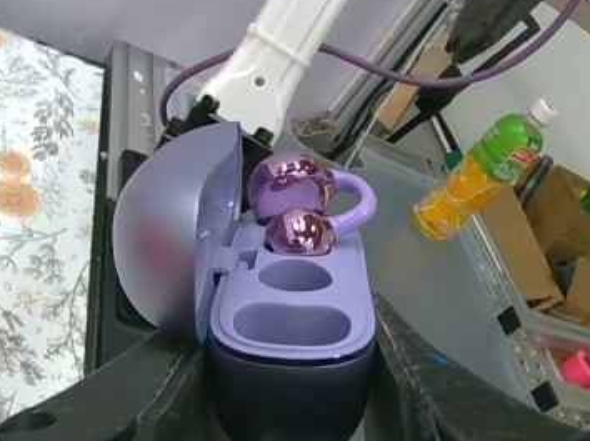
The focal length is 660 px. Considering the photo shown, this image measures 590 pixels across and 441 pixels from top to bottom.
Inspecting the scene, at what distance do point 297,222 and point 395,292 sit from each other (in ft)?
2.023

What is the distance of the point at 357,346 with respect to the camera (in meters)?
0.099

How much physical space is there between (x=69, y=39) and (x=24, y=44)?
0.081 m

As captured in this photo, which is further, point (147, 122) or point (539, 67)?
point (539, 67)

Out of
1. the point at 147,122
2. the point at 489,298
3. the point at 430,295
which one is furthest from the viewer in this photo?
the point at 489,298

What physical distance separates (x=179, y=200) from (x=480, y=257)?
856 mm

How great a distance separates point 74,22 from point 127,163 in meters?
0.218

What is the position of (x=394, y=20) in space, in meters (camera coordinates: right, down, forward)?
(0.120, -0.242, 0.788)

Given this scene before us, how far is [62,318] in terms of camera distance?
1.547ft

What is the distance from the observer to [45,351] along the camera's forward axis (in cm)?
44.6

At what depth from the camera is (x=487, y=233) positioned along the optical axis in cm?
97.6

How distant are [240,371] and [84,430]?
0.101ft

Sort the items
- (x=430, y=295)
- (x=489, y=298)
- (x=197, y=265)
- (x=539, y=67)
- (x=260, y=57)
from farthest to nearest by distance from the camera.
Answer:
(x=539, y=67)
(x=489, y=298)
(x=430, y=295)
(x=260, y=57)
(x=197, y=265)

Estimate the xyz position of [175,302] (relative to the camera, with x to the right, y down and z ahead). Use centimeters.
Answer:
(-1.8, 1.2, 9.9)

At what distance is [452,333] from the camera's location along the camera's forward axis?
29.02 inches

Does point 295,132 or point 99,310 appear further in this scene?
point 295,132

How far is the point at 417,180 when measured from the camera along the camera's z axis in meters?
0.957

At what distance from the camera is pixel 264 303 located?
0.350ft

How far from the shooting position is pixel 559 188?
2.236 meters

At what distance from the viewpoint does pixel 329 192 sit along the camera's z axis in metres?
0.137

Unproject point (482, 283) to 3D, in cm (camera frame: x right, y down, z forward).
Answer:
(24.7, 8.3, 85.7)

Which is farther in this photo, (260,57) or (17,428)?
(260,57)

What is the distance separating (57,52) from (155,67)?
11.6cm
